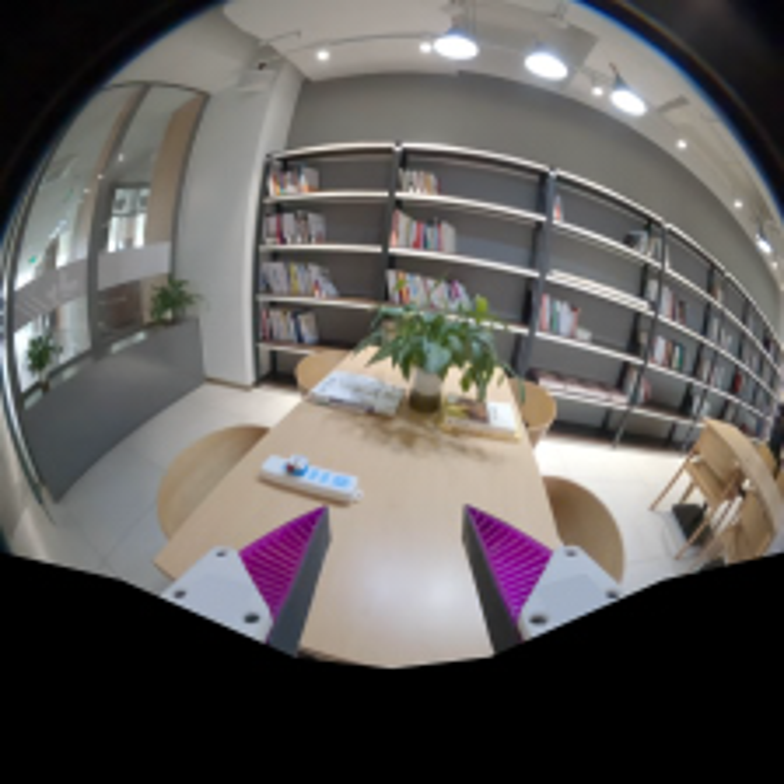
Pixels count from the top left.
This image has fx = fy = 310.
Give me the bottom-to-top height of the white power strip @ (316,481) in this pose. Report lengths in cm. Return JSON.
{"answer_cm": 3.6}
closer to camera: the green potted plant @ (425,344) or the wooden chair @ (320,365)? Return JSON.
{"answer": "green potted plant"}
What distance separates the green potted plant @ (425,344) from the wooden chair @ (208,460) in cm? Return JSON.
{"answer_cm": 62.9}
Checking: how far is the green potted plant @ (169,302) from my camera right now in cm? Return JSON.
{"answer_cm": 200.3}
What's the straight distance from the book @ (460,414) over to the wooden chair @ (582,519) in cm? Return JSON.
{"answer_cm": 44.7}
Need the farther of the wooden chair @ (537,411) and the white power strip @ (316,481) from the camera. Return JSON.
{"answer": "wooden chair"}
